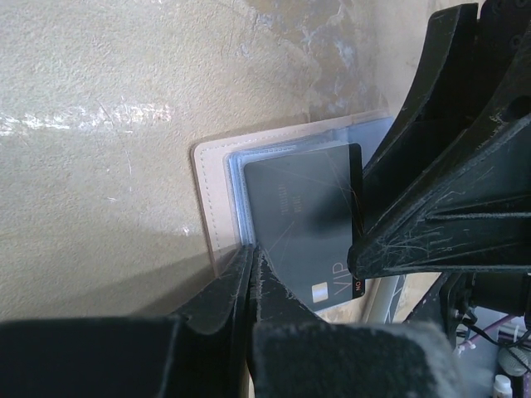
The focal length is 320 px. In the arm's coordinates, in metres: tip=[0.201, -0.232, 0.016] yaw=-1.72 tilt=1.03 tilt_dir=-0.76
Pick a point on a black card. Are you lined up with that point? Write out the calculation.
Black card: at (294, 211)
Spot straight below the gripper: (242, 252)
Error right in the image: about 0.016 m
Error up in the image: about 0.020 m
Image right, in the arm's axes = (cos(yaw), sin(yaw)) = (cos(-1.72), sin(-1.72)) = (-0.149, -0.989)
Image up, in the arm's axes = (-sin(yaw), cos(yaw)) = (0.989, -0.149)
Move = error right * image right + error up * image up = 0.016 * (-0.149, -0.989) + 0.020 * (0.989, -0.149) = (0.017, -0.019) m
Goal = tip + move = (0.201, -0.232) + (0.017, -0.019) = (0.218, -0.251) m
Distance to move = sqrt(0.017^2 + (-0.019)^2) = 0.025 m
Lined up (within 0.02 m)? 0.025 >= 0.02, so no
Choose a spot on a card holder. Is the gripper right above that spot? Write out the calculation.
Card holder: at (217, 186)
Spot straight below the gripper: (242, 252)
Error right in the image: about -0.016 m
Error up in the image: about 0.032 m
Image right, in the arm's axes = (cos(yaw), sin(yaw)) = (cos(-1.72), sin(-1.72)) = (-0.149, -0.989)
Image up, in the arm's axes = (-sin(yaw), cos(yaw)) = (0.989, -0.149)
Move = error right * image right + error up * image up = -0.016 * (-0.149, -0.989) + 0.032 * (0.989, -0.149) = (0.034, 0.011) m
Goal = tip + move = (0.201, -0.232) + (0.034, 0.011) = (0.235, -0.221) m
Distance to move = sqrt(0.034^2 + 0.011^2) = 0.036 m
Lined up (within 0.02 m)? 0.036 >= 0.02, so no
